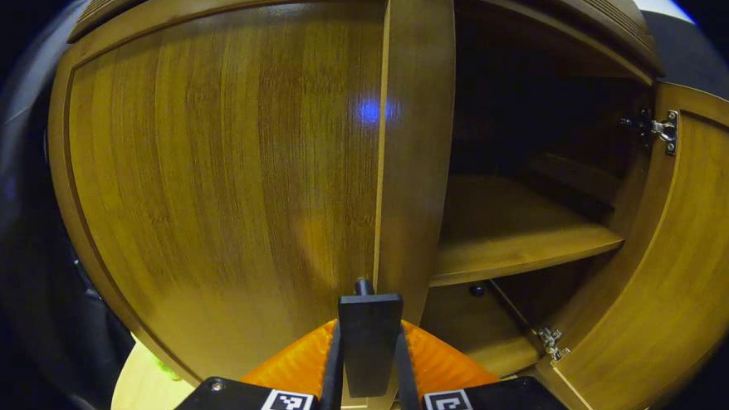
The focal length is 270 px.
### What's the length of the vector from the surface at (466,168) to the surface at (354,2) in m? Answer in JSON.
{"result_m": 0.404}

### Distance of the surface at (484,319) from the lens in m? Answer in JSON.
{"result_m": 0.393}

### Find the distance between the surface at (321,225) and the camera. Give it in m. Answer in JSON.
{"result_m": 0.150}

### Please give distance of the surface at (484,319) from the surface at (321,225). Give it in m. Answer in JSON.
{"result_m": 0.401}

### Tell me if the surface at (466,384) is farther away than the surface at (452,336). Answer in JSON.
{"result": false}

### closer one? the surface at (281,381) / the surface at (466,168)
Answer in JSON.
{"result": "surface at (281,381)"}

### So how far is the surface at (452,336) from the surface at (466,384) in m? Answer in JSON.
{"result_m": 0.351}

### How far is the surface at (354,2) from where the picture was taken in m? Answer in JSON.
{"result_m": 0.097}

